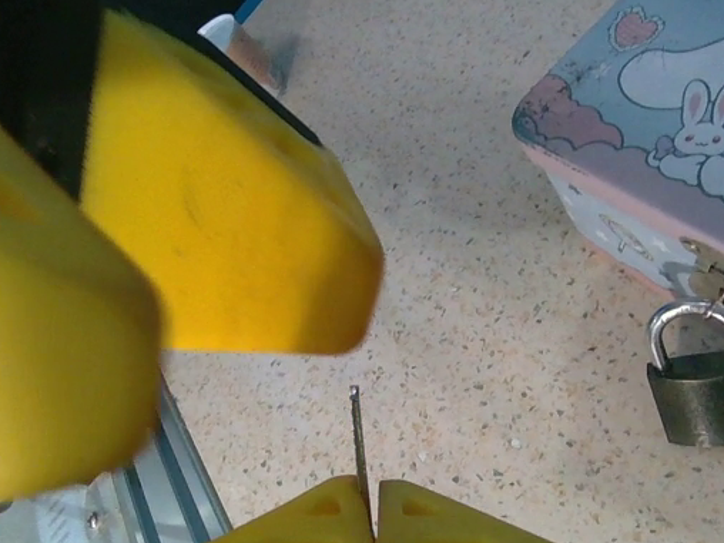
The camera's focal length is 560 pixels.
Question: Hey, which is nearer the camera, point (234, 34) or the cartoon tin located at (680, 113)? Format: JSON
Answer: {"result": "cartoon tin located at (680, 113)"}

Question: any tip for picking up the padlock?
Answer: Grip it firmly by the flat sides of its body, and watch that the shackle doesn't snag on the latch.

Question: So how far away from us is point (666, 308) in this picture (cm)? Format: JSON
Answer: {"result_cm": 16.2}

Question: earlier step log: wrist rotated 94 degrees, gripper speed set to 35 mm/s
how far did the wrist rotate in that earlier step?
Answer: 94 degrees

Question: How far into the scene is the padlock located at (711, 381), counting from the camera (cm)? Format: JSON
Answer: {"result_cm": 15.9}

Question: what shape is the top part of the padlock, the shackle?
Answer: a curved U shape

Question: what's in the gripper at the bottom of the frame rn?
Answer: a thin metal rod, maybe a key

